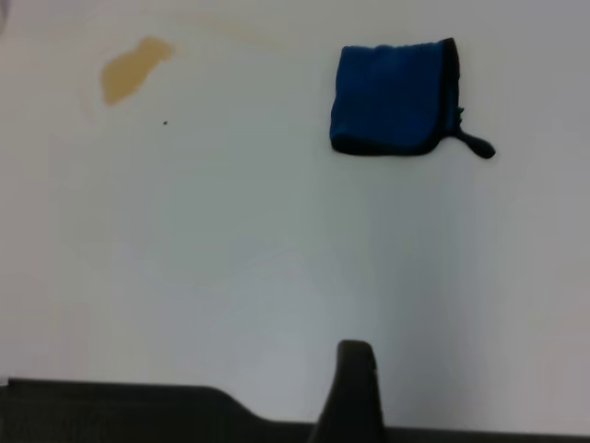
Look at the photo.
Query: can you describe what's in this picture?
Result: a folded blue cloth with black edging and a small dark loop or tab sits on a plain white surface. there's a brownish-yellow patch toward the upper left with a tiny dark speck near it. dark gripper parts show along the bottom edge.
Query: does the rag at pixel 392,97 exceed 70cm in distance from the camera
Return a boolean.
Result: False
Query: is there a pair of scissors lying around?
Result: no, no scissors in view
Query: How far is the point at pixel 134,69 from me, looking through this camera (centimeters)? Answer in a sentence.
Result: Along the camera's viewing axis, the point at pixel 134,69 is 58.2cm out.
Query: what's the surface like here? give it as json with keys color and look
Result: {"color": "white", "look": "smooth and plain"}
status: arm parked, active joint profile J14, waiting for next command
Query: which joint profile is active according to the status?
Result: J14
